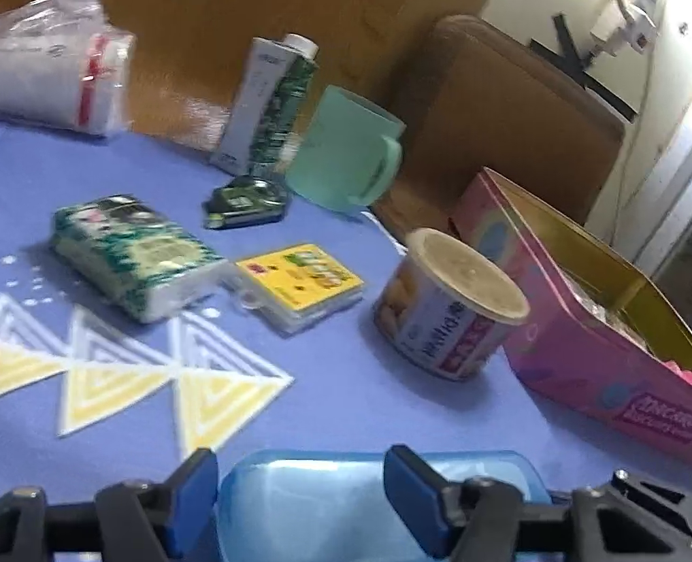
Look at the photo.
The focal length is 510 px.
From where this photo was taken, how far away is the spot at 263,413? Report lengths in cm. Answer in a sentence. The spot at 263,413 is at a depth of 20.0 cm.
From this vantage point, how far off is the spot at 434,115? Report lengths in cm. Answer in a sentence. In this image, the depth of the spot at 434,115 is roughly 51.3 cm.
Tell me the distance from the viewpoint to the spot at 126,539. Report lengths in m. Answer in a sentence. Seen from the camera, the spot at 126,539 lies at a depth of 0.066 m.
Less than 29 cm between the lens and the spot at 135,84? no
